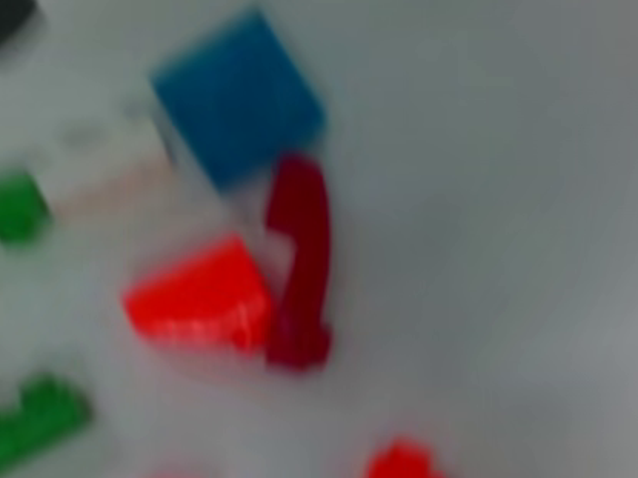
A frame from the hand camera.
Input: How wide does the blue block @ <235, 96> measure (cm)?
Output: I'd estimate 3.1 cm.
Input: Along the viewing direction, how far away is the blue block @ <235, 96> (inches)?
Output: Around 8.8 in.
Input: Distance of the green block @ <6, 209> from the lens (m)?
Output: About 0.221 m from the camera.
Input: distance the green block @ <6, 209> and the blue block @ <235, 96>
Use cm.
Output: About 6.1 cm.
